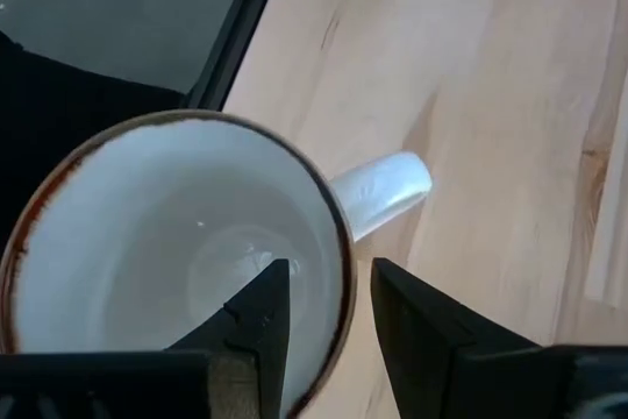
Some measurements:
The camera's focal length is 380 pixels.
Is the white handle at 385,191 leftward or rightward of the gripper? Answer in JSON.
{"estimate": "right"}
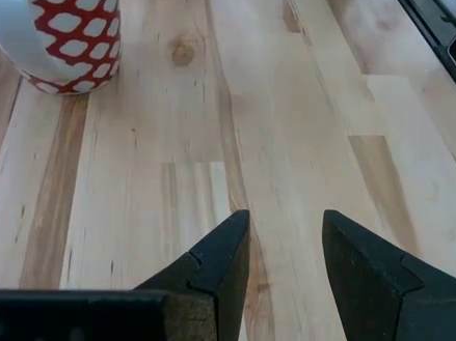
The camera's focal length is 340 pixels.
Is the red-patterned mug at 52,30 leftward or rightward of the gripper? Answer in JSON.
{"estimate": "left"}
